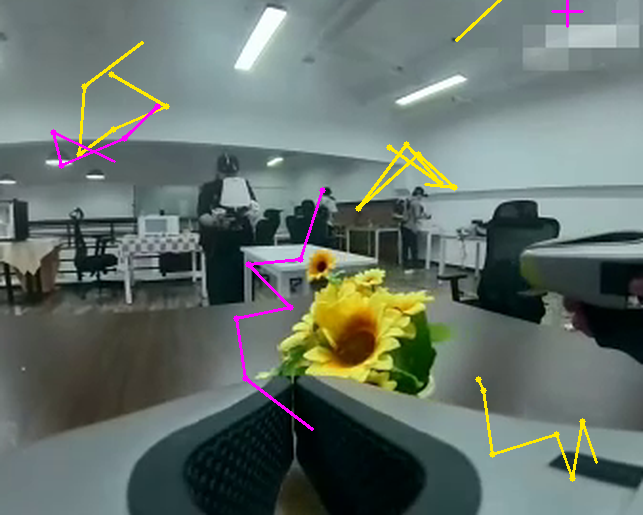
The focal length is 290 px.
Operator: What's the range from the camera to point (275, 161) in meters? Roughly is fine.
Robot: 5.3 m
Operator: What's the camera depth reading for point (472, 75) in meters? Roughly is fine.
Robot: 3.7 m
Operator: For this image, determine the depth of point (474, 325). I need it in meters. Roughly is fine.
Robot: 0.6 m
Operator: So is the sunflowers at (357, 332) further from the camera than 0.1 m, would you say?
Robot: Yes
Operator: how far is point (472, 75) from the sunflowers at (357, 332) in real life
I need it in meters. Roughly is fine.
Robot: 5.1 m
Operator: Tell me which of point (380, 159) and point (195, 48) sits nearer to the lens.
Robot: Point (195, 48)
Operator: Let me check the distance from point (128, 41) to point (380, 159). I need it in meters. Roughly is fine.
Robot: 4.4 m
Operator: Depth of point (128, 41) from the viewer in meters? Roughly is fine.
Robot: 2.6 m
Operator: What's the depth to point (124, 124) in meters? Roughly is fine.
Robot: 3.1 m
